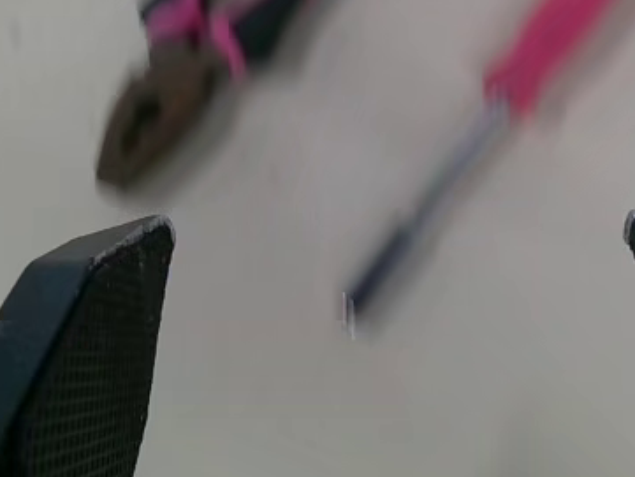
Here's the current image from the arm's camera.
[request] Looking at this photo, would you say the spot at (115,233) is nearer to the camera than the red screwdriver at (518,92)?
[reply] Yes.
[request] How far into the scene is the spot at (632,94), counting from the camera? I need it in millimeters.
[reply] It's 211 millimeters away.
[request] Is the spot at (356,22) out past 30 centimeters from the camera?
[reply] No.
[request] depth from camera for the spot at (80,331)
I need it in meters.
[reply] Roughly 0.069 meters from the viewpoint.
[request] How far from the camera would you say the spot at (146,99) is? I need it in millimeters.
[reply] About 205 millimeters from the camera.
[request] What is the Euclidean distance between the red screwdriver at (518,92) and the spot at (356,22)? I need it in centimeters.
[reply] Just about 6.1 centimeters.
